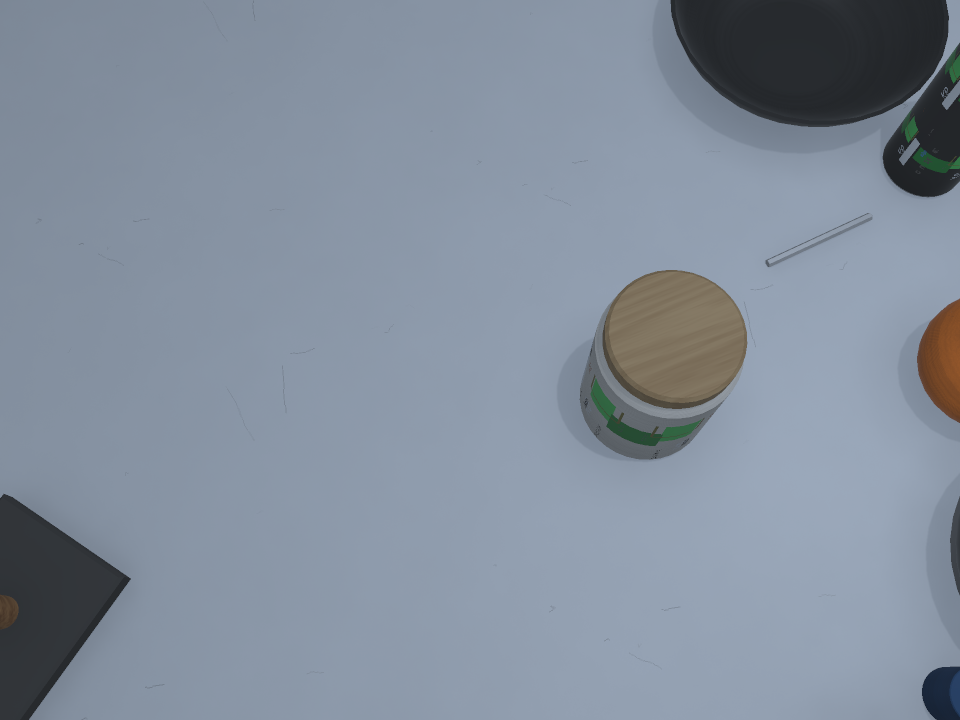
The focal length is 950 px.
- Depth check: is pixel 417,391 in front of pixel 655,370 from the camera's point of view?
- no
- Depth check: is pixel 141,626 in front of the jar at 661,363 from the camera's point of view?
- no
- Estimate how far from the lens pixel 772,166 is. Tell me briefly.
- 0.649 metres.
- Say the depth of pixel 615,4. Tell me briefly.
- Around 0.694 metres.
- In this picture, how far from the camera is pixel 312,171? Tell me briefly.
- The camera is 0.652 metres from pixel 312,171.
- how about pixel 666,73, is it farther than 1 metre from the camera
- no
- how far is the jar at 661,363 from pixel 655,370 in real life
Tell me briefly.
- Straight line: 0.005 metres.
